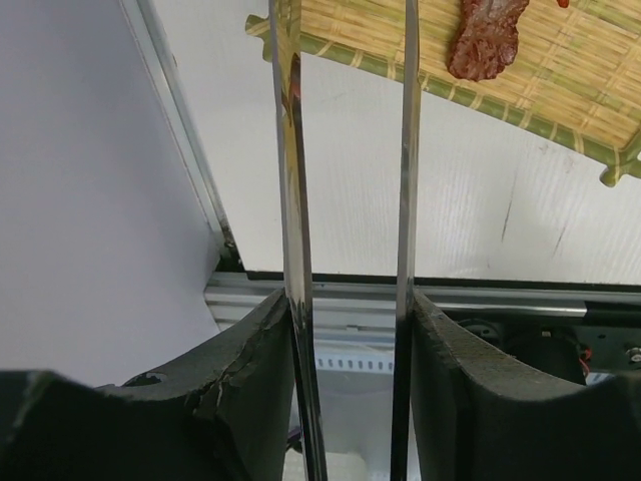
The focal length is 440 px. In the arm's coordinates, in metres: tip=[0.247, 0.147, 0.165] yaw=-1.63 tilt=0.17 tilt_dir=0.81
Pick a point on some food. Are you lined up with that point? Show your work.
Food: pixel (483, 52)
Spot straight below the gripper: (385, 105)
Offset right in the picture ≈ 0.047 m
Offset up in the picture ≈ 0.038 m
Picture right, in the arm's axes = (cos(yaw), sin(yaw)) = (cos(-1.63), sin(-1.63)) = (-0.059, -0.998)
Picture up, in the arm's axes = (-sin(yaw), cos(yaw)) = (0.998, -0.059)
Move = offset right * picture right + offset up * picture up = 0.047 * (-0.059, -0.998) + 0.038 * (0.998, -0.059) = (0.035, -0.049) m
New position = tip + move = (0.247, 0.147) + (0.035, -0.049) = (0.282, 0.098) m
Distance to move = sqrt(0.035^2 + (-0.049)^2) = 0.060 m
Lined up (within 0.02 m)? 0.060 >= 0.02, so no
